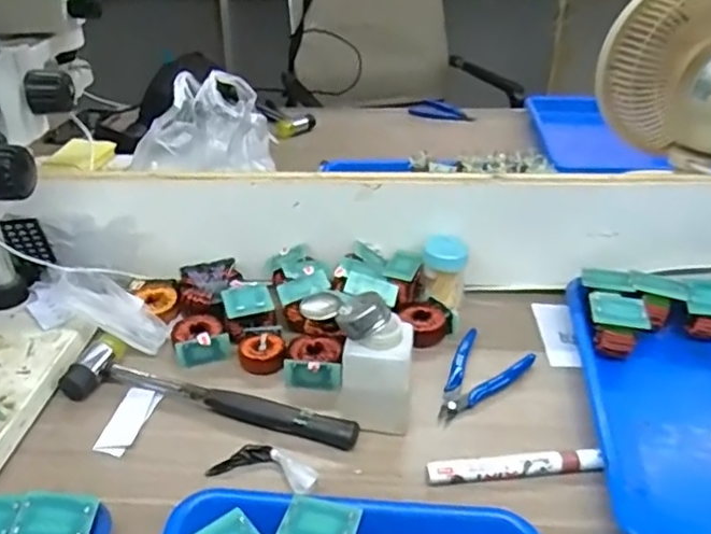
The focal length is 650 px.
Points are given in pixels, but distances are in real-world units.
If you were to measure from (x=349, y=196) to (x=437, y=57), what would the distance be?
1.55 metres

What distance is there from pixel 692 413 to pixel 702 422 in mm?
11

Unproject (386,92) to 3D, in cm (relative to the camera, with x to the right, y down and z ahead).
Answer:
(10.1, -57.8, 214.9)

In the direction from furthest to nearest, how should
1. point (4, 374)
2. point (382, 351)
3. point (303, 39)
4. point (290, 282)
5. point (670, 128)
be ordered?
point (303, 39) > point (670, 128) > point (290, 282) > point (4, 374) > point (382, 351)

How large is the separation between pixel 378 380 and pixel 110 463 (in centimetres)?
22.9

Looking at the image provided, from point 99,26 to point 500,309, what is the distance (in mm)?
1742

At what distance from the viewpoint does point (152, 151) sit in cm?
73.0

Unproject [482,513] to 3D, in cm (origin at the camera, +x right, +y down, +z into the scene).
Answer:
(8.5, 16.6, 44.4)

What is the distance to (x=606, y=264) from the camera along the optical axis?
0.70 metres

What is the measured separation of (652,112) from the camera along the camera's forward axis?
774 mm

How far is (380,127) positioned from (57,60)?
605 mm

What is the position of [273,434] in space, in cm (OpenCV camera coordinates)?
(-6.9, 14.0, 53.6)

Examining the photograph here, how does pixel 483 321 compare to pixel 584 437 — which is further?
pixel 483 321

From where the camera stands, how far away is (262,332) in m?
0.63

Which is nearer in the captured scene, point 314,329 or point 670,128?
point 314,329

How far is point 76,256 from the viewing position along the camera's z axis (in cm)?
70.4

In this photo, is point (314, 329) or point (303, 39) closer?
point (314, 329)

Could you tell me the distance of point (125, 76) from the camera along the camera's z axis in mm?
2056

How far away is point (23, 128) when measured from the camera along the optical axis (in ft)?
2.38

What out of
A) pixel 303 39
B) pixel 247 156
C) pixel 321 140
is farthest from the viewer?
pixel 303 39

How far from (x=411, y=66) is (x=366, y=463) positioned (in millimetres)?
1789

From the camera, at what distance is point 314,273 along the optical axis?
2.127 ft

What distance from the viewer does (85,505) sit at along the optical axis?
414 mm
